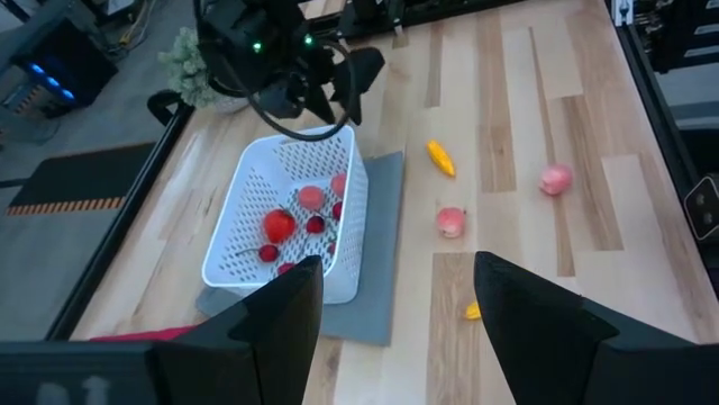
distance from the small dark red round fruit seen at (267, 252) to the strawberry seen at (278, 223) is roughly 3.7 centimetres
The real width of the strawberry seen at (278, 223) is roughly 3.9 centimetres.
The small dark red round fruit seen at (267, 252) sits 43.9 centimetres from the camera.
